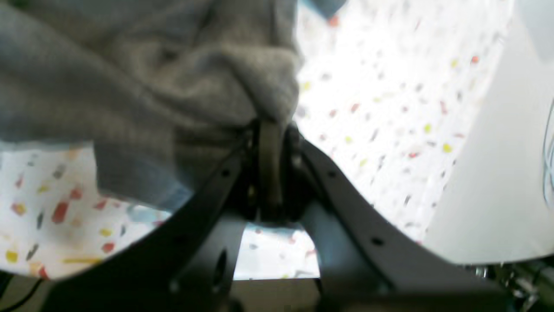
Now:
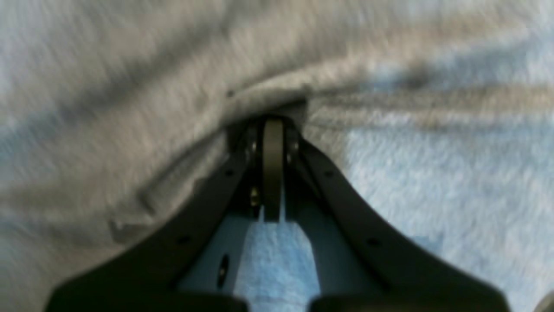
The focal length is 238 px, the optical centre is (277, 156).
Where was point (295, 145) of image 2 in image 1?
on the gripper
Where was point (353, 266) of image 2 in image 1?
on the gripper
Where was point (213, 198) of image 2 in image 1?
on the gripper
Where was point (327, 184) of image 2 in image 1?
on the gripper
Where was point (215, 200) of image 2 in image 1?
on the gripper
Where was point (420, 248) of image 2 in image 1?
on the gripper
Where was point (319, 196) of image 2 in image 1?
on the gripper
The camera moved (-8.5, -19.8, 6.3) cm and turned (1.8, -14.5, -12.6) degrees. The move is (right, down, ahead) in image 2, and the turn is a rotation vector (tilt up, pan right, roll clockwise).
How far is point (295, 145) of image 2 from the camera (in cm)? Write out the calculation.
Same point in image 1: it moves with the camera, so can't triangulate
Depth: about 9.2 cm
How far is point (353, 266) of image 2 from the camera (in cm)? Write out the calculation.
Same point in image 1: it moves with the camera, so can't triangulate
Depth: about 5.8 cm
